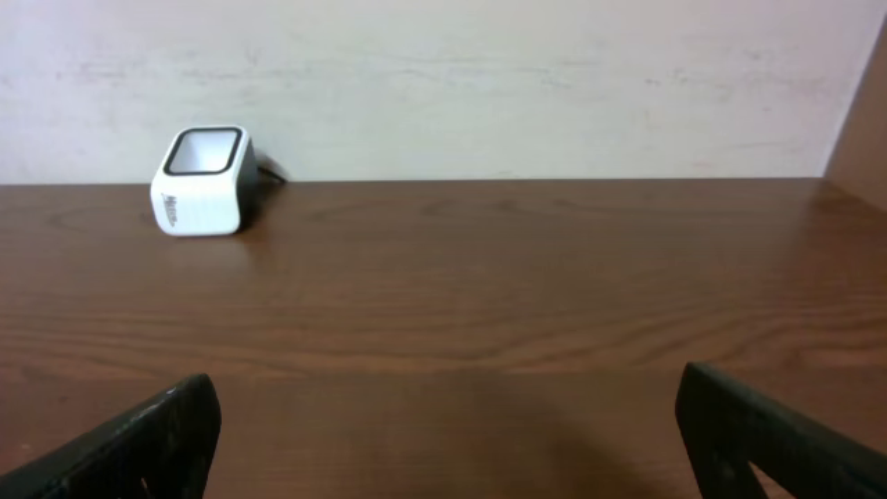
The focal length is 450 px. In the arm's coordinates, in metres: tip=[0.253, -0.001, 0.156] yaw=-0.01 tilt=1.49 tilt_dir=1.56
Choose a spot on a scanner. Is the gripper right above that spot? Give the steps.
Scanner: at (204, 180)
Spot straight below the gripper: below the image
Offset right in the image ≈ -0.245 m
Offset up in the image ≈ 0.365 m
Image right, in the arm's axes = (cos(yaw), sin(yaw)) = (cos(-0.01), sin(-0.01)) = (1.000, -0.010)
Image up, in the arm's axes = (-sin(yaw), cos(yaw)) = (0.010, 1.000)
Move = offset right × image right + offset up × image up = -0.245 × (1.000, -0.010) + 0.365 × (0.010, 1.000) = (-0.241, 0.367) m
Goal = tip + move = (0.253, -0.001) + (-0.241, 0.367) = (0.012, 0.366) m
Distance to move = √((-0.241)² + 0.367²) = 0.439 m
Lined up (within 0.02 m)? 0.439 ≥ 0.02, so no
